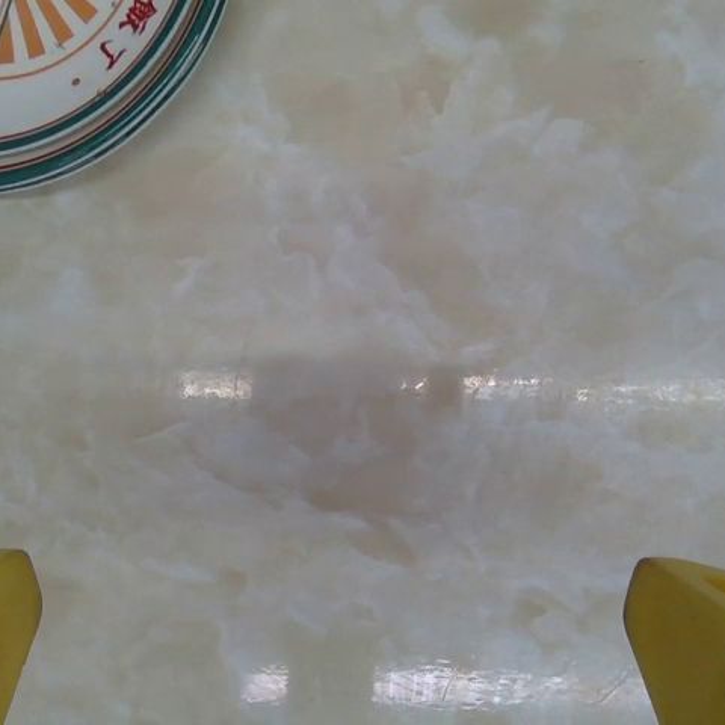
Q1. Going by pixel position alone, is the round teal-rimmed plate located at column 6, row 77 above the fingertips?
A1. yes

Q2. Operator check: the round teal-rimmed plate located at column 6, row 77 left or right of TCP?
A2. left

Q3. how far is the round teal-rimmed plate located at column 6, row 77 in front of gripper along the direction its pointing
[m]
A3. 0.173 meters

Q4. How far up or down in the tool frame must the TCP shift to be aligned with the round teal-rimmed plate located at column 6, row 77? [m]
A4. up: 0.073 meters

